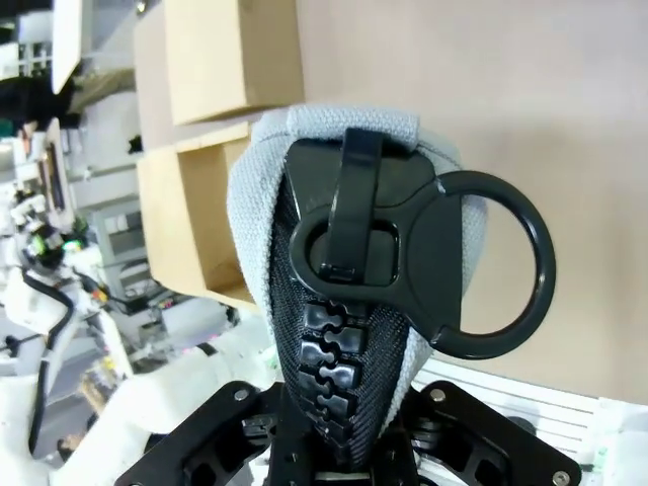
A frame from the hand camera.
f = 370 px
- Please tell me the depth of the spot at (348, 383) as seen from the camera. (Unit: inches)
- 3.0 inches
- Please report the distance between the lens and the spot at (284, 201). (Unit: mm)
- 82 millimeters
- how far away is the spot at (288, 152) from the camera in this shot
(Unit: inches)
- 3.3 inches
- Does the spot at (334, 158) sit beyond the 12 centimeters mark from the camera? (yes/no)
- No
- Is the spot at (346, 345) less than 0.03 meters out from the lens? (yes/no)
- No
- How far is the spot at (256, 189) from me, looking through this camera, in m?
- 0.085 meters
